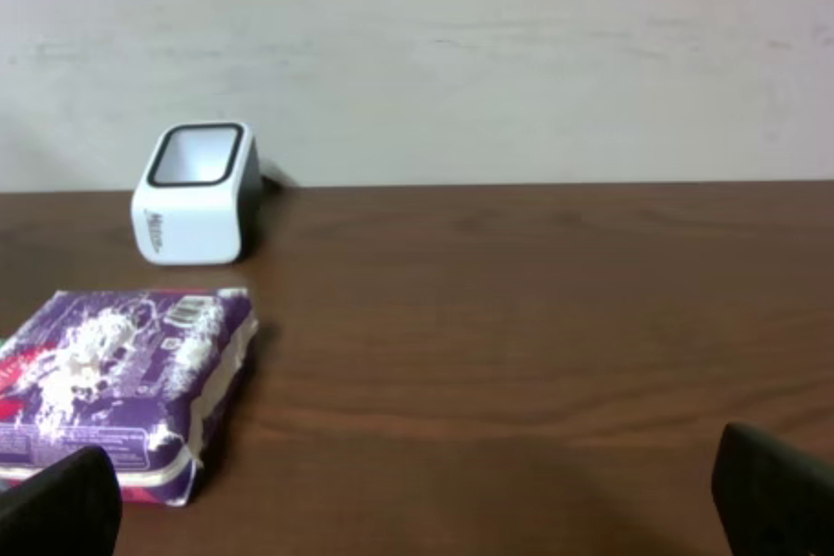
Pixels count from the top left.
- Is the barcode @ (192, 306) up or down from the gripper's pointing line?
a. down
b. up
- a
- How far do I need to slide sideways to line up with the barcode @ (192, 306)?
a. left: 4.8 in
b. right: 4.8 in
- a
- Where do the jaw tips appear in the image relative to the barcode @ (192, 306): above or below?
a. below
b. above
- a
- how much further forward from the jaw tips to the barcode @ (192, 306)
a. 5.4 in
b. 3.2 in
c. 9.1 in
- c
